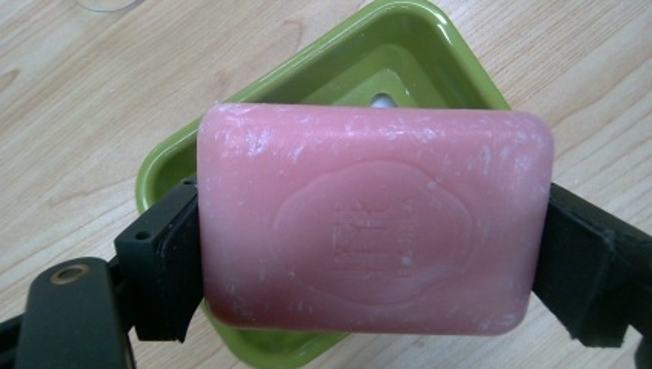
**Between pixel [231, 34] and pixel [53, 216], what's the distance in cm? Round it. Just the number.**
11

**the depth at pixel [231, 34] in cm? Round it. Just the number.**
15

**How much farther off is pixel [53, 216] than pixel [406, 174] in cm? Round it. Just the number.**
8

**How much extra distance from the camera does pixel [314, 339] have compared with pixel [509, 151] in cm? Round it. Just the number.**
5

**Camera-to-pixel [89, 165] range in cm? Round it. Just the number.**
15

**Please tell me the depth of pixel [188, 116] as seen from the camera. Measure in cm. Round it. Just the number.**
15

